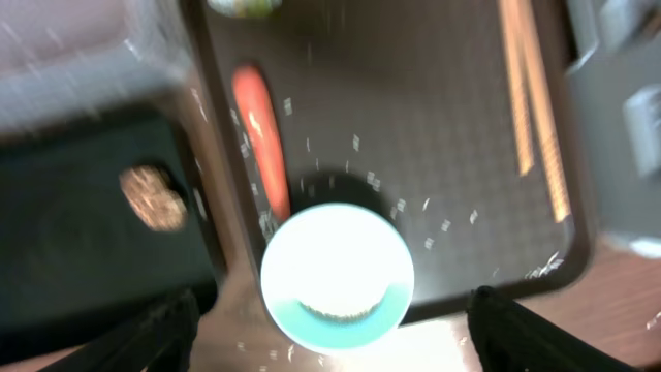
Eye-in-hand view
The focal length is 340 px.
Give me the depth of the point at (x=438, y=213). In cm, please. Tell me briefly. The camera sees the point at (x=438, y=213) at a depth of 30.3cm.
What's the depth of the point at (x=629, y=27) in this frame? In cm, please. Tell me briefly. The camera sees the point at (x=629, y=27) at a depth of 22.8cm.
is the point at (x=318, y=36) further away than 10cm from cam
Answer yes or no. Yes
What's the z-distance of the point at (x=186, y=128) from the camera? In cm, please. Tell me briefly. From the viewpoint of this photo, the point at (x=186, y=128) is 30.7cm away.
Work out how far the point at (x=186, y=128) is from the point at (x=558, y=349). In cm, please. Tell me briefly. A string stretched from the point at (x=186, y=128) to the point at (x=558, y=349) would measure 31.4cm.
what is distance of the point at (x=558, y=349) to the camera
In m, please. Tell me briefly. The distance between the lens and the point at (x=558, y=349) is 0.060m.
